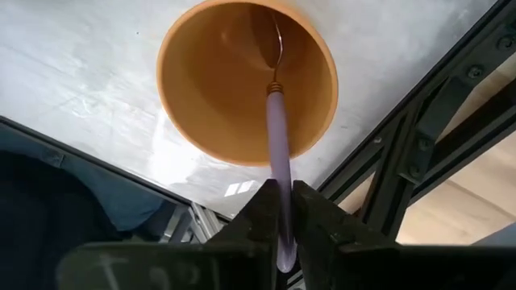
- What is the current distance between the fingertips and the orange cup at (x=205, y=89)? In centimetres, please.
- approx 7.6 cm
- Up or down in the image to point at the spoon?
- Up, as the camera sees it.
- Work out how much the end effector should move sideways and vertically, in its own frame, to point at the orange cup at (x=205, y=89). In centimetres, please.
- Move 4.2 cm to the left and 3.5 cm up.
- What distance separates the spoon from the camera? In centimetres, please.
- Roughly 10.3 cm from the viewpoint.
